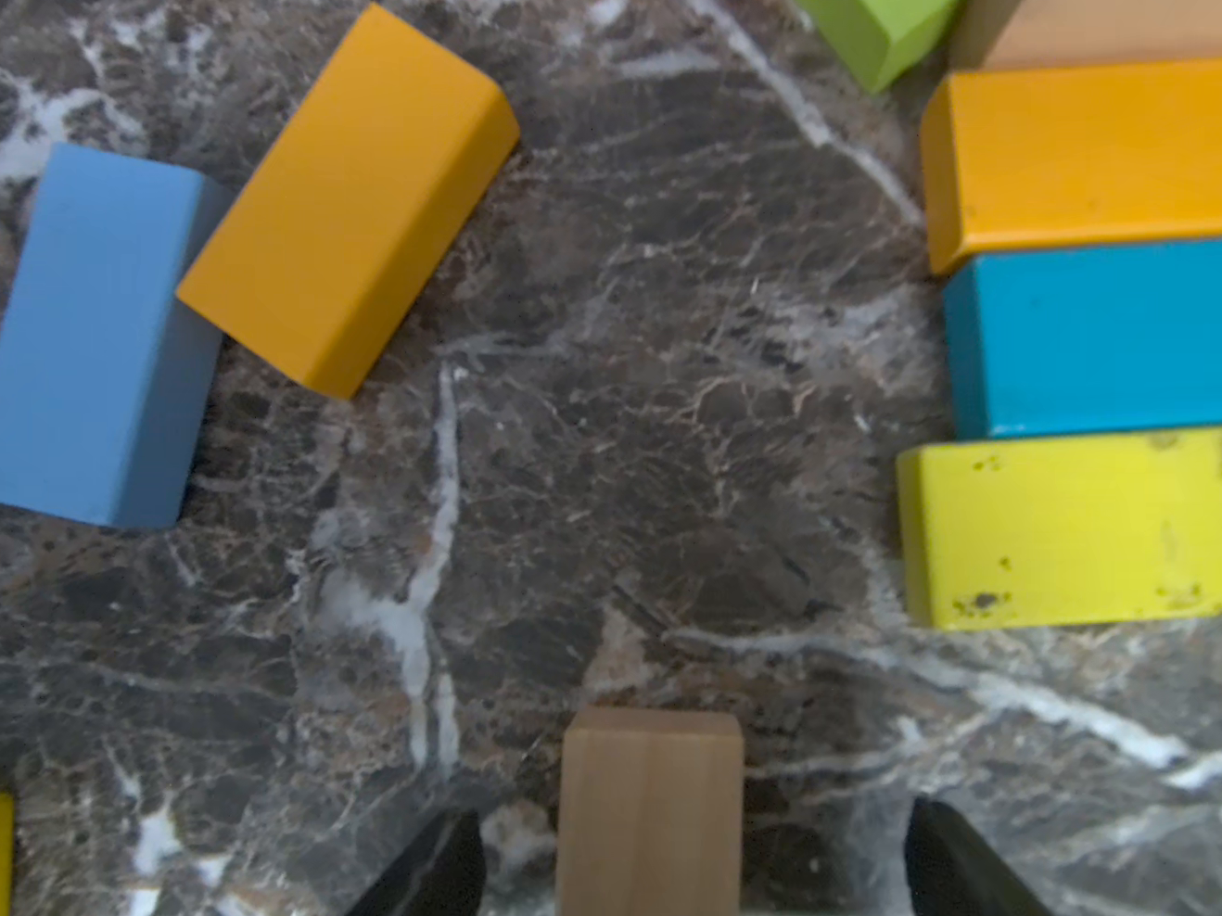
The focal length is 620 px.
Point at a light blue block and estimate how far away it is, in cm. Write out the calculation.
Position in the image: (90, 344)
Edge pixels: (63, 517), (154, 161)
Span in pixels = √((154 - 63)² + (517 - 161)²) = 367 px
True span ≈ 6.0 cm
Depth = focal length · true span / span in pixels = 620 · 6.0 / 367 = 10.1 cm
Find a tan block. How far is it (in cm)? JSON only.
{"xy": [647, 883], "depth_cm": 9.8}
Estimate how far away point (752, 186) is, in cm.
12.1
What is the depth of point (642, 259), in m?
0.12
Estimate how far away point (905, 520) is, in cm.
11.2
